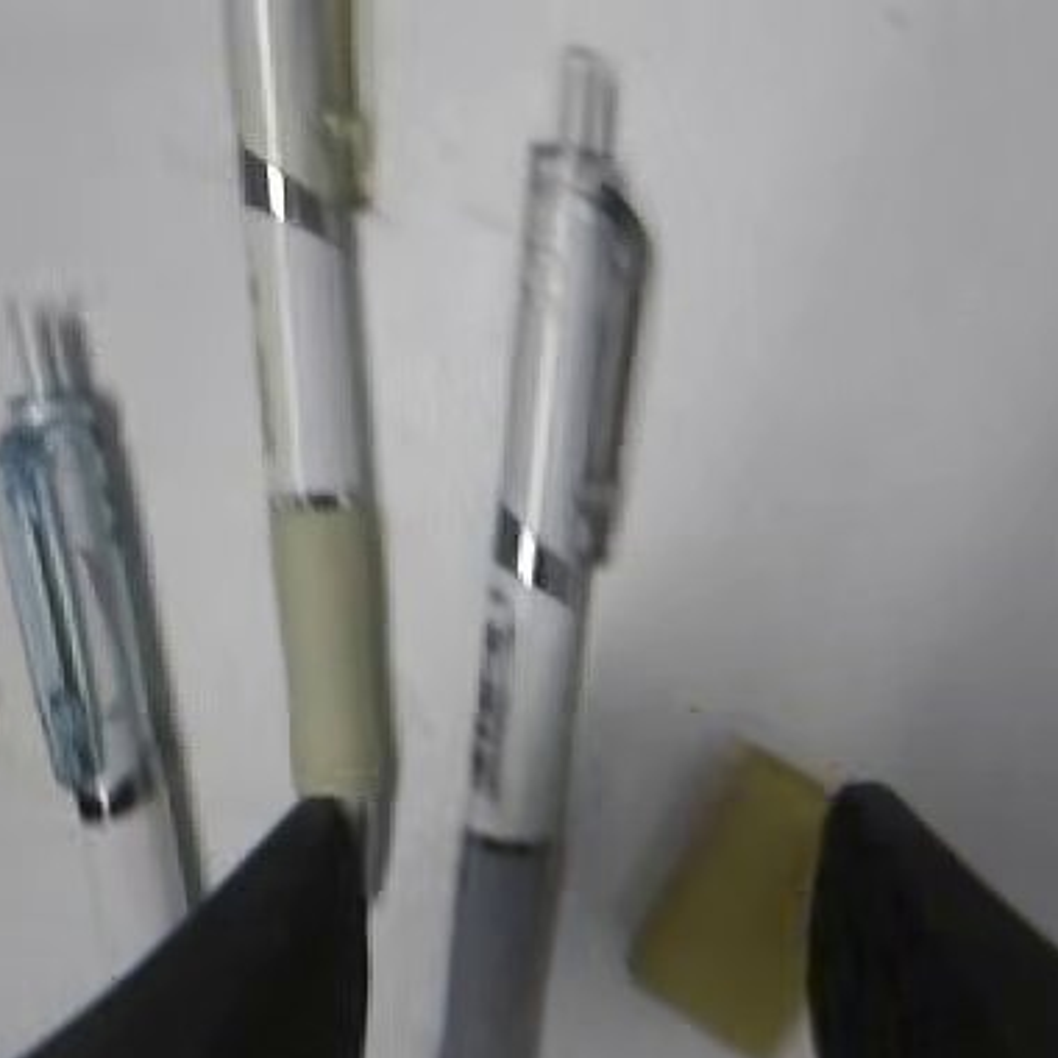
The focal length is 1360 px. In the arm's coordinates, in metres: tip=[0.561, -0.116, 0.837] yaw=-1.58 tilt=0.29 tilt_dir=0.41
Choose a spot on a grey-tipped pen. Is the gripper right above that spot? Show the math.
Grey-tipped pen: pixel (530, 638)
Going straight down, the gripper lands at: (632, 759)
Gap right in the image ≈ -0.012 m
Gap up in the image ≈ 0.015 m
Image right, in the arm's axes = (cos(yaw), sin(yaw)) = (cos(-1.58), sin(-1.58)) = (-0.009, -1.000)
Image up, in the arm's axes = (-sin(yaw), cos(yaw)) = (1.000, -0.009)
Move = gap right · image right + gap up · image up = -0.012 · (-0.009, -1.000) + 0.015 · (1.000, -0.009) = (0.015, 0.012) m
Goal = tip + move = (0.561, -0.116) + (0.015, 0.012) = (0.576, -0.104) m
Distance to move = √(0.015² + 0.012²) = 0.019 m
Lined up (within 0.02 m)? 0.019 < 0.02, so yes
